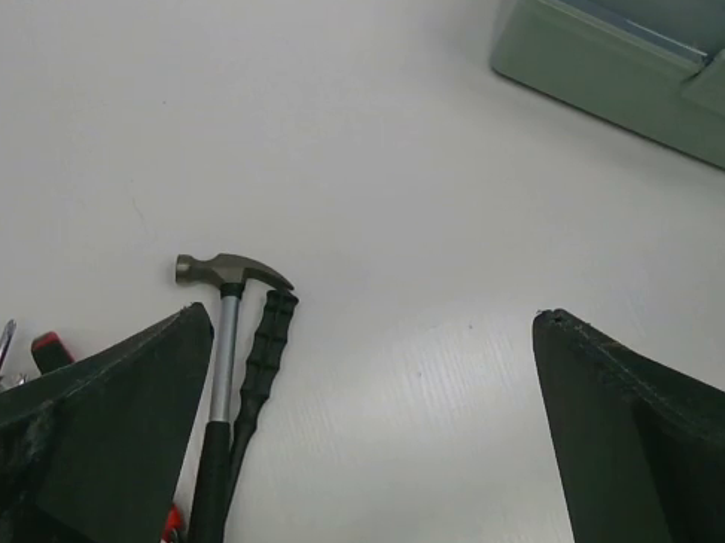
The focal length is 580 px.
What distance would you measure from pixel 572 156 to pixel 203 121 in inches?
13.11

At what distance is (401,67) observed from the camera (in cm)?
53.3

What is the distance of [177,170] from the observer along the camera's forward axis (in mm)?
448

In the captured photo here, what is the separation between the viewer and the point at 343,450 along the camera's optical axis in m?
0.40

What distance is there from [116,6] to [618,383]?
0.53 meters

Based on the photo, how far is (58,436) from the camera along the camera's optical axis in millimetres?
87

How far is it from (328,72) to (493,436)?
0.34 m

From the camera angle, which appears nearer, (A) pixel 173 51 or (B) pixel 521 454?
(B) pixel 521 454

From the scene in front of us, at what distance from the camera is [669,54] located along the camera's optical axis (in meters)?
0.46

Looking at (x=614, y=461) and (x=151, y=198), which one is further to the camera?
(x=151, y=198)

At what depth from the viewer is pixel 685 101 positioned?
1.650ft

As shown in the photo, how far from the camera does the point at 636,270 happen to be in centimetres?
50.4

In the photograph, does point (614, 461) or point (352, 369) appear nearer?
point (614, 461)

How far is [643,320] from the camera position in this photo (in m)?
0.48

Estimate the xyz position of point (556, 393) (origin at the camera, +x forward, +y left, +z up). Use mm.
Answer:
(131, -44, -28)

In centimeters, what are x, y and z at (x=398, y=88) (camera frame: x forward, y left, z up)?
(52.3, -3.3, 16.6)

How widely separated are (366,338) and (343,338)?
18 mm

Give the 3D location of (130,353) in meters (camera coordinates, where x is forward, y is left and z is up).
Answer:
(0.112, 0.043, -0.015)

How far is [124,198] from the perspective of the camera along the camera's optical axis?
0.43 m

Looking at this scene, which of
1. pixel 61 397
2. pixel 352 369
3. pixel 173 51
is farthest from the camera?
pixel 173 51

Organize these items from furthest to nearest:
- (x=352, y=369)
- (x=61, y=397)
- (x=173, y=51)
1. (x=173, y=51)
2. (x=352, y=369)
3. (x=61, y=397)

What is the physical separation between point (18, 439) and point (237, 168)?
0.40m

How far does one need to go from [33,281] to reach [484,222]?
0.34 m
